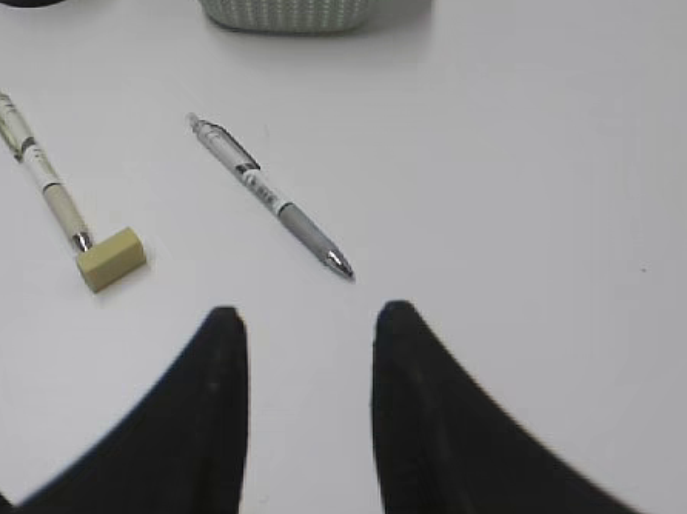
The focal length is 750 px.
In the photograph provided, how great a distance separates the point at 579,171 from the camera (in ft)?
1.459

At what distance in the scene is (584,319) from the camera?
391 mm

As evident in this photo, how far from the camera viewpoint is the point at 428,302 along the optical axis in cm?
39.0

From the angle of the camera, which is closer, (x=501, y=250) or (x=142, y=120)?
(x=501, y=250)

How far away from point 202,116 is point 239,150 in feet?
0.139

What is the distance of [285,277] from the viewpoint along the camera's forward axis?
39.3 cm

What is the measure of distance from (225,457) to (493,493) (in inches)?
1.53

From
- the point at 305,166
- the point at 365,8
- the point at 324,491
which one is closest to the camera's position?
the point at 324,491

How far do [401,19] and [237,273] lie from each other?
229 mm

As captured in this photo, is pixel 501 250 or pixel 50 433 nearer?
pixel 50 433

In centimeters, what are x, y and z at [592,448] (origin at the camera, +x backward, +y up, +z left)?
(-35.4, -8.6, -11.2)

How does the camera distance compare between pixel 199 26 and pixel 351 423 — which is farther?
pixel 199 26

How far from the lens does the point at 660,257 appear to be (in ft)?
1.359

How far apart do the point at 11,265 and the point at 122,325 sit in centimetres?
7.0

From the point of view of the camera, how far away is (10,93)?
455 mm

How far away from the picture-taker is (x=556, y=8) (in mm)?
524

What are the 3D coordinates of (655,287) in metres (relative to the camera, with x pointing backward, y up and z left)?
(-0.404, -0.015, -0.163)

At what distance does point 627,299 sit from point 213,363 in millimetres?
342

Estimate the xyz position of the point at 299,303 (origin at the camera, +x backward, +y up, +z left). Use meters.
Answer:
(-0.385, -0.024, 0.022)

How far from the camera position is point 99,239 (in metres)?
0.400

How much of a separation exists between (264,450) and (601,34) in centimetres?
35.8

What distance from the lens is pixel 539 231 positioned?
41.9 cm

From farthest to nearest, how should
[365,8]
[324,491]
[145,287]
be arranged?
[365,8]
[145,287]
[324,491]
